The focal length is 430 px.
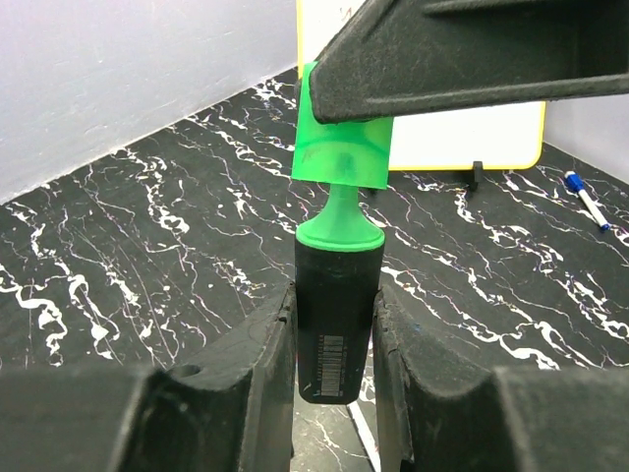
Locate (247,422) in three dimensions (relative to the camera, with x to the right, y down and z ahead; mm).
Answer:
(-9, 26, 61)

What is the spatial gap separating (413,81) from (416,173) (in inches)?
21.44

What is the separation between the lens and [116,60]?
583 millimetres

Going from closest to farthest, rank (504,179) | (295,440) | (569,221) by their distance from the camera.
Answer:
(295,440)
(569,221)
(504,179)

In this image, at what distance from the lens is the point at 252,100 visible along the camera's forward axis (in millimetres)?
734

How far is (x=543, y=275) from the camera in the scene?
0.51 meters

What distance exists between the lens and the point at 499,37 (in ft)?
0.33

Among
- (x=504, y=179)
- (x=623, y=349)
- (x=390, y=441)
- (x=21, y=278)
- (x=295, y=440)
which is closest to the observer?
(x=390, y=441)

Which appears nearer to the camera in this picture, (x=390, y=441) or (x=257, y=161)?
(x=390, y=441)

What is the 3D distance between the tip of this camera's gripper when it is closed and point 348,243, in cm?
3.1

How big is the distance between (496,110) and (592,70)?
0.53 m

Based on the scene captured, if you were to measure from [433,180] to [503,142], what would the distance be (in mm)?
112

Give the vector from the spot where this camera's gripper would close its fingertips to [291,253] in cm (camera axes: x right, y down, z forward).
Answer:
(-3.5, 0.2, 37.9)

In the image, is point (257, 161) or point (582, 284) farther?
point (257, 161)

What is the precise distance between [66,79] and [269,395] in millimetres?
607

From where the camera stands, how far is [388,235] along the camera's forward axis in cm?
54.9

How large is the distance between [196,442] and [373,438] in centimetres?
38.2

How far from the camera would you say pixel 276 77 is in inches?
30.93

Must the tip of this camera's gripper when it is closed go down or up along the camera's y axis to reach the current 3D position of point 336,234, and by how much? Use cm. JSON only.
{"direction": "up", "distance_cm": 2.0}

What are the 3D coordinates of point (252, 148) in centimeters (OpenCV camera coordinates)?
(-9.3, -13.2, 65.4)

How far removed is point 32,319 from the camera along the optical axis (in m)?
0.46

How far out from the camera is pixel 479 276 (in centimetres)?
51.1

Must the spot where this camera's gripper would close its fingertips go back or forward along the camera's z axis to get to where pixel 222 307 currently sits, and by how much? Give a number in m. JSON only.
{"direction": "forward", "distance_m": 0.329}

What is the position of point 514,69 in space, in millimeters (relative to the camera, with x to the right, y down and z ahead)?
(50, -42, 104)

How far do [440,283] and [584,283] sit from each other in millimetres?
185

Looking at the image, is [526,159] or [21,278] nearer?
[21,278]

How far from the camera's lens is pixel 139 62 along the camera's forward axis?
1.989ft
